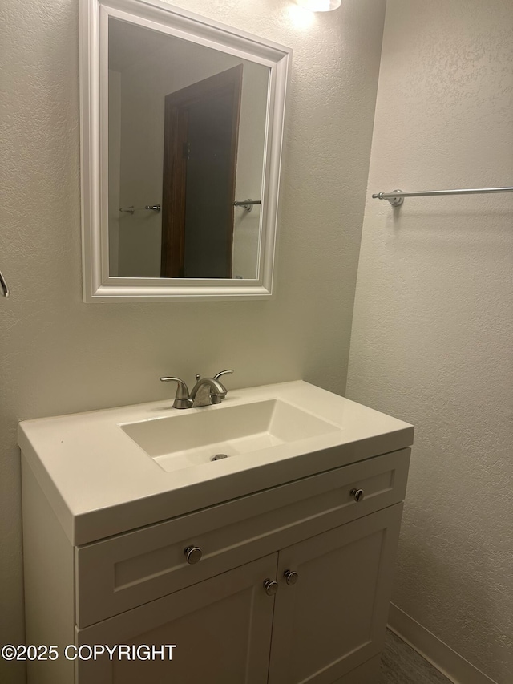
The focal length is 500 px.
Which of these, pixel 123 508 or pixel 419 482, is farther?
pixel 419 482

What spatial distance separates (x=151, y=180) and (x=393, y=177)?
33.7 inches

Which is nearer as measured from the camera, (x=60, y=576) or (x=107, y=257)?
(x=60, y=576)

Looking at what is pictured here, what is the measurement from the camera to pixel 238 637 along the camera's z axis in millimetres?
1162

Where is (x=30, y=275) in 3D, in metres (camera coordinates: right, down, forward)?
(-0.55, -0.16, 1.21)

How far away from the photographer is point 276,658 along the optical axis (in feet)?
4.08

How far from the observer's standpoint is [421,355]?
5.54ft

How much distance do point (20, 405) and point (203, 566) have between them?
605mm

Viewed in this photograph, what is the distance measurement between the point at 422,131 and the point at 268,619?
4.92ft

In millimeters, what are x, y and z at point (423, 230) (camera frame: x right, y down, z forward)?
(548, -365, 1642)

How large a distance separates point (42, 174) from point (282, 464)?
2.86ft

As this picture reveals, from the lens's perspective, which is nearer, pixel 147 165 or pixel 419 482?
pixel 147 165

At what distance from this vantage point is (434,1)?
1563mm

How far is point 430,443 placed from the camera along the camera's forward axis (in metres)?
1.68

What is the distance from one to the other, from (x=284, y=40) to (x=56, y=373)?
1.16m

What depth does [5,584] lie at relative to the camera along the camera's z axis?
1.32m

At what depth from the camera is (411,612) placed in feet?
5.82

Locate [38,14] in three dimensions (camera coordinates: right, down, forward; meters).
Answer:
(-0.48, -0.73, 1.11)

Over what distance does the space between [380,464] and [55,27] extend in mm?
1314

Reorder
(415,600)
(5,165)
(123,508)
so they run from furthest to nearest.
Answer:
(415,600) > (5,165) > (123,508)

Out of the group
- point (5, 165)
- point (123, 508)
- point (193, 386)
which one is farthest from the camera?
point (193, 386)

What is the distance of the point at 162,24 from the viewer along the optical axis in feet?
4.11

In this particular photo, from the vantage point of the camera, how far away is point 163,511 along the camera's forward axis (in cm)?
96
